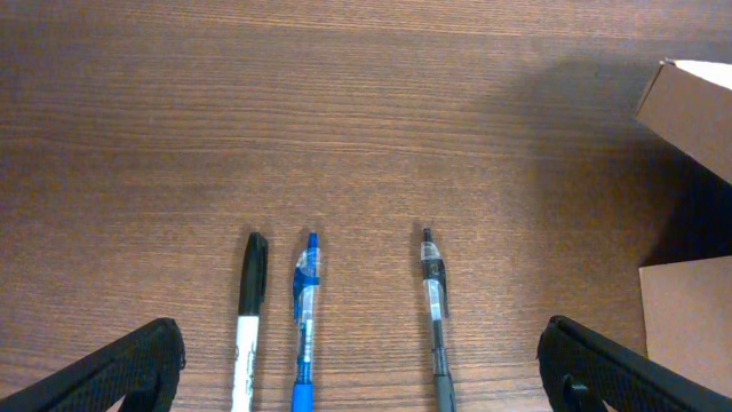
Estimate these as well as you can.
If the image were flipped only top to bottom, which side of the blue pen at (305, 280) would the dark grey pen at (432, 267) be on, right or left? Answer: right
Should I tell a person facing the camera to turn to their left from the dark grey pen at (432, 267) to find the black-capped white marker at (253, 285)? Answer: no
